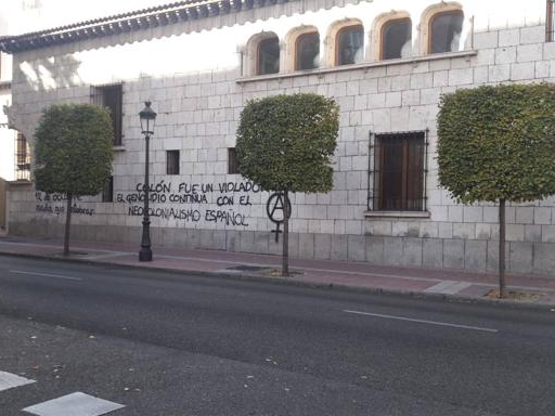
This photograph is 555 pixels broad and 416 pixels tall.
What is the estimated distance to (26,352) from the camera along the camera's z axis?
6551mm

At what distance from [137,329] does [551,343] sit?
5237mm

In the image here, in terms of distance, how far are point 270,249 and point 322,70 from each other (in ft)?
18.3

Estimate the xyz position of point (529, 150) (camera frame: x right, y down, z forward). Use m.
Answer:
(4.63, -1.07, 11.66)

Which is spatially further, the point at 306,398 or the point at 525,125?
the point at 525,125

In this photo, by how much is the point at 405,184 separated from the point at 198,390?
12888mm

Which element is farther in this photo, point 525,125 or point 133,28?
point 133,28

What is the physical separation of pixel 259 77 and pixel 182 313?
11662 mm

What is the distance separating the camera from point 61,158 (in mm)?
18511

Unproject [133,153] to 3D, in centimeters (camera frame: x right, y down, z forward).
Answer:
(-519, -198, 2256)

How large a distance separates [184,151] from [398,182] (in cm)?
762

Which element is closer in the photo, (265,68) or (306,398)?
(306,398)

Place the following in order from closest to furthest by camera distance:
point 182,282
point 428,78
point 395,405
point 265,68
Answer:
1. point 395,405
2. point 182,282
3. point 428,78
4. point 265,68

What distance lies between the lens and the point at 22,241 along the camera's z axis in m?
23.6

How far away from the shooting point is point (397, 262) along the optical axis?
17153mm

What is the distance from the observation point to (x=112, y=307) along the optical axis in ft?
31.7

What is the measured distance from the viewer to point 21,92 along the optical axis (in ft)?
86.0

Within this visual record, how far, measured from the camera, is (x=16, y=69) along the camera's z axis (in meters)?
26.4

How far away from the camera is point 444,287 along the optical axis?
13307 mm

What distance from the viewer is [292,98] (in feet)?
48.4

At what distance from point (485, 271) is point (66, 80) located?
1743cm

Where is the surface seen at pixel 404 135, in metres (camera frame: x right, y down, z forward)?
(3.50, -1.98, 17.35)

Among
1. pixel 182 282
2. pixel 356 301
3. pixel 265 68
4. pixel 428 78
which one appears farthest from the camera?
pixel 265 68
